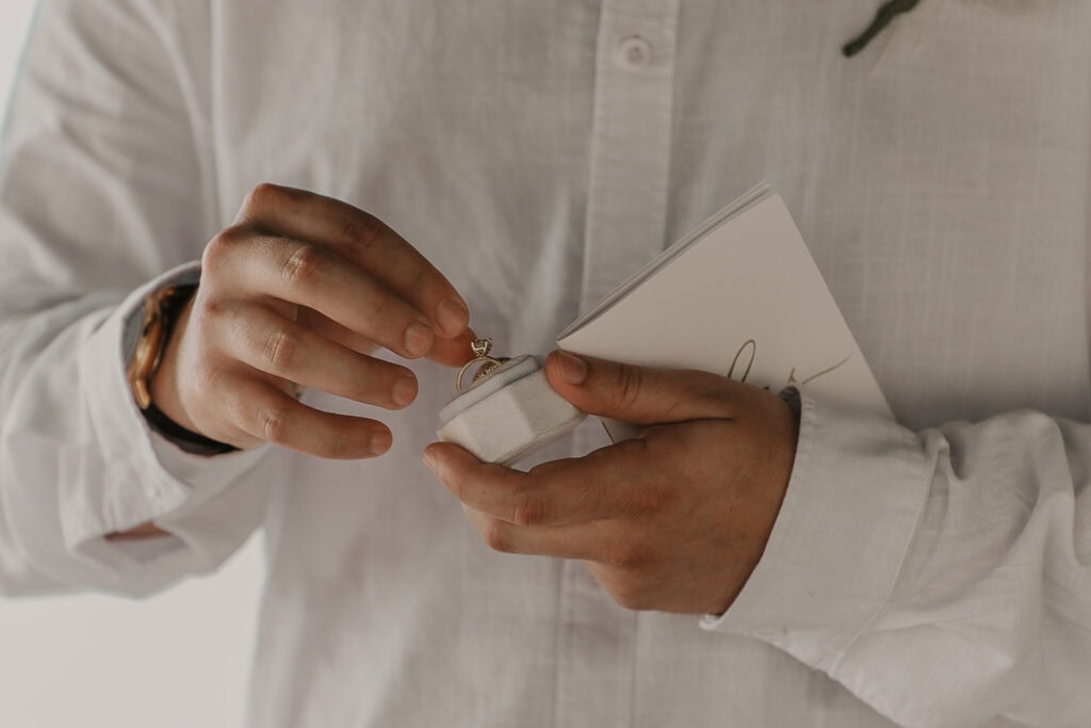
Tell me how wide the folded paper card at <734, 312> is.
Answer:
The folded paper card at <734, 312> has a width of 9.9 centimeters.
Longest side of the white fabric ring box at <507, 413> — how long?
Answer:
The estimate for the length of the white fabric ring box at <507, 413> is 4.9 centimeters.
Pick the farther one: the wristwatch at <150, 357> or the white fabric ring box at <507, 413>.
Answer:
Between the wristwatch at <150, 357> and the white fabric ring box at <507, 413>, the more distant from the lens is the wristwatch.
